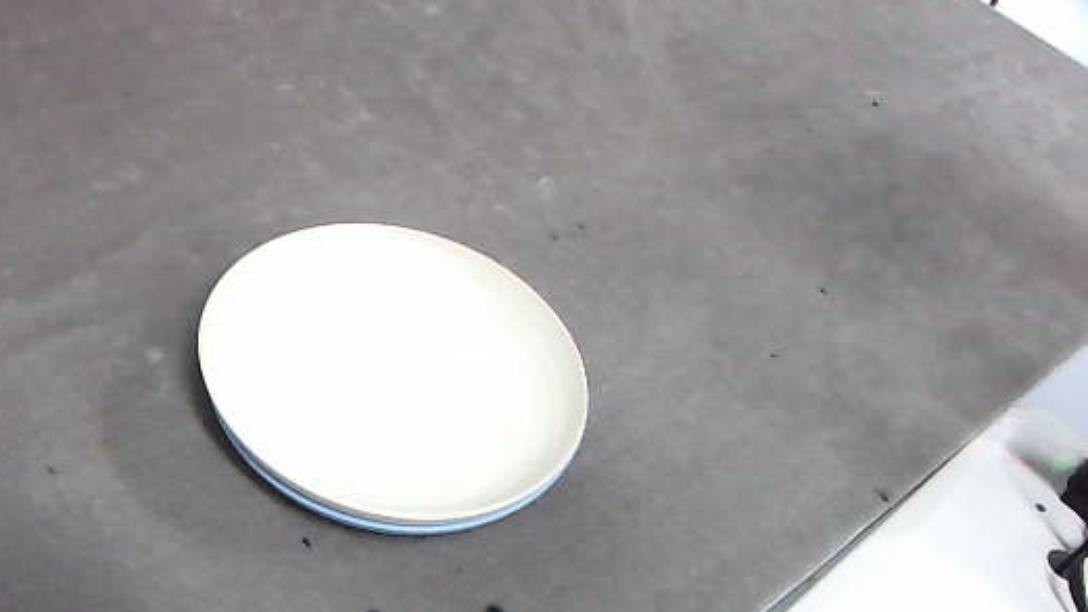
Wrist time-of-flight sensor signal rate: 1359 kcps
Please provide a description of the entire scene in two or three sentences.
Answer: A round, shallow dish with a white interior and a blue underside rests on a grey surface marked with small dark specks. Beyond the edge of the surface, bright white areas are visible at the right, along with a dark object at the lower right.
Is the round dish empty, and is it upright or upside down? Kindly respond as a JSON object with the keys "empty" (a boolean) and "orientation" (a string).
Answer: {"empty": true, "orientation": "upright"}
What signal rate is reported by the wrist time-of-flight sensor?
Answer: 1359 kcps
Is it the thin blue crescent at [301, 500] or the dark speckled counter at [3, 222] that's closer to the camera?
Answer: The thin blue crescent
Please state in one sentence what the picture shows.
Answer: The picture shows a white dish with a blue exterior placed on a grey, speckled surface.
